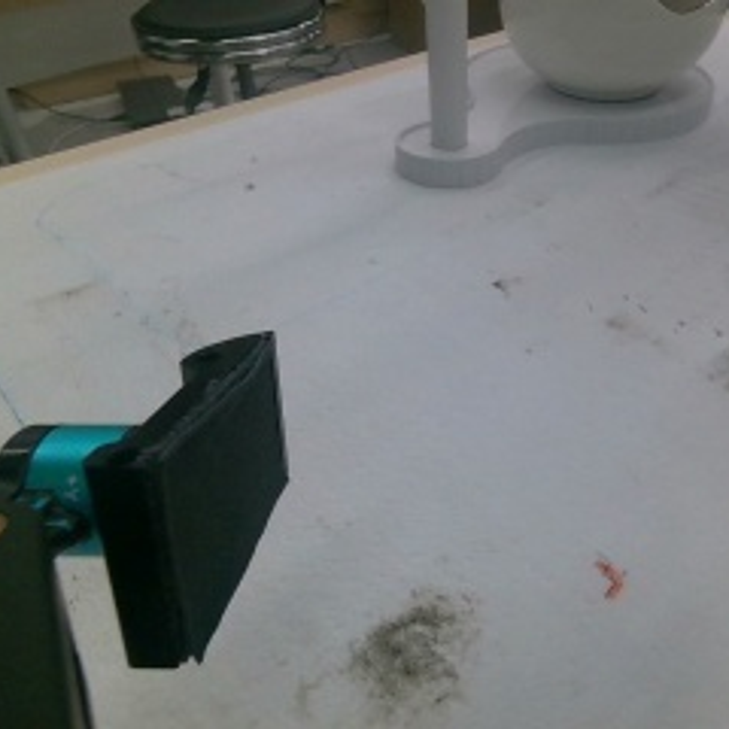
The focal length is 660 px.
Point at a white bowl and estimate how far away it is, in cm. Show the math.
Position in the image: (605, 50)
Opposite edges: (514, 50), (703, 50)
Size in pixels = 703 − 514 = 189 px
True size ≈ 10.8 cm
Distance from the camera = focal length × true size / size in pixels = 660 × 10.8 / 189 = 37.7 cm
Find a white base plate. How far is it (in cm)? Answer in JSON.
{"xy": [523, 116], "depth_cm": 38.1}
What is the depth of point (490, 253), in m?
0.295
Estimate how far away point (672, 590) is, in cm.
17.1
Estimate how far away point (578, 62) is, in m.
0.374
